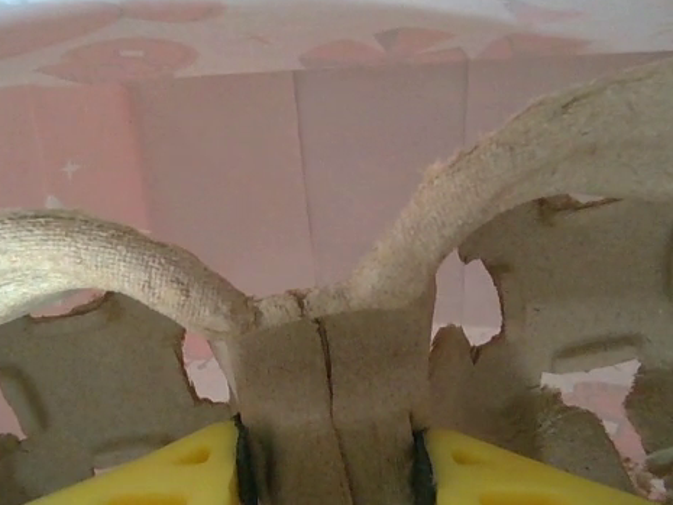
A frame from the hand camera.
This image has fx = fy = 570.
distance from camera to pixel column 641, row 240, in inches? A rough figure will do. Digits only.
4
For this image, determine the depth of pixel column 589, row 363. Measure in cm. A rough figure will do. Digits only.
12
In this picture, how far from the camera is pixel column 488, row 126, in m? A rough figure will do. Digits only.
0.21
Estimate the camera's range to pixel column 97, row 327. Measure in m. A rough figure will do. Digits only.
0.11
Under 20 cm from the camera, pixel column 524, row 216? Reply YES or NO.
YES
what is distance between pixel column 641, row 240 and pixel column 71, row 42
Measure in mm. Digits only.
214
